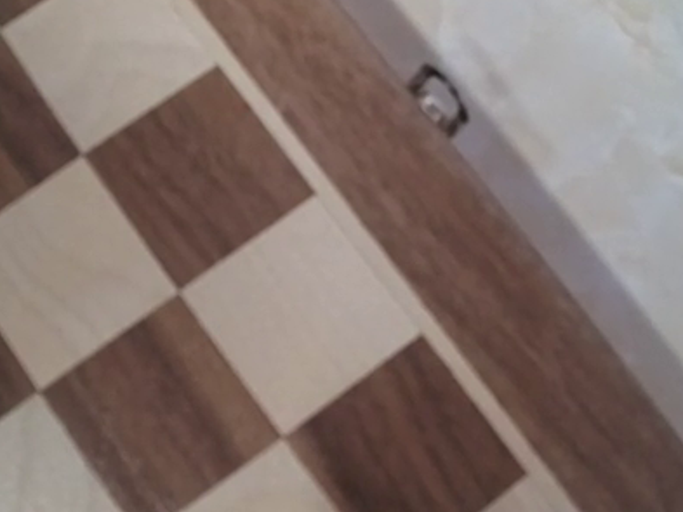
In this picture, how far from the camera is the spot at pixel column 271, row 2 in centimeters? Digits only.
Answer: 16.2
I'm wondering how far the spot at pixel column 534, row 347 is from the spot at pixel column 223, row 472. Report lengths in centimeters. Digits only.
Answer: 5.8
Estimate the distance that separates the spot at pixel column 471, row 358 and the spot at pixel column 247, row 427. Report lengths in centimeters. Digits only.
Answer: 4.0
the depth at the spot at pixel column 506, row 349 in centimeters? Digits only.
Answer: 15.4
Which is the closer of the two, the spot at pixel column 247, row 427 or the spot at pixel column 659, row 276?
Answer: spot at pixel column 247, row 427
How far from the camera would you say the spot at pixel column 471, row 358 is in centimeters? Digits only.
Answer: 15.3
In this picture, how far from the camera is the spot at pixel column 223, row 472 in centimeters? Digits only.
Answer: 14.7
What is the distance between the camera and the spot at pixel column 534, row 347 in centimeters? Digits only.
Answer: 15.4
